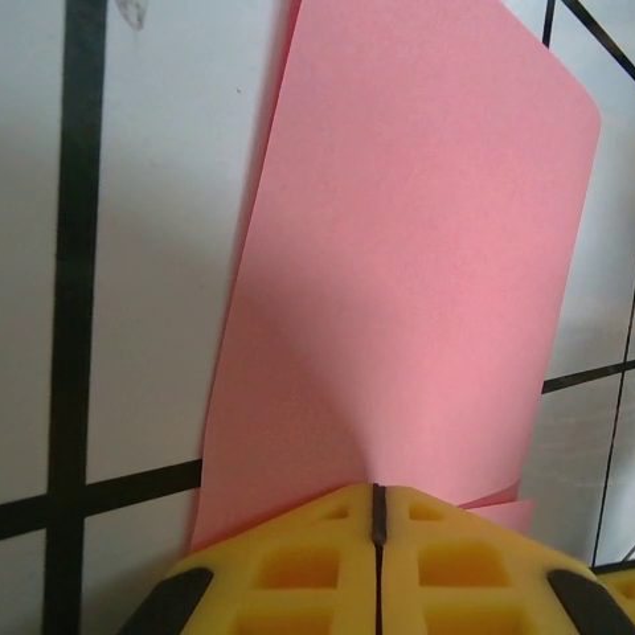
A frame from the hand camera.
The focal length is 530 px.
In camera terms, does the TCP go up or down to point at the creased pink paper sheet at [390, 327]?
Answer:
up
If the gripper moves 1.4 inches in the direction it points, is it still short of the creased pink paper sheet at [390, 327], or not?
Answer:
no
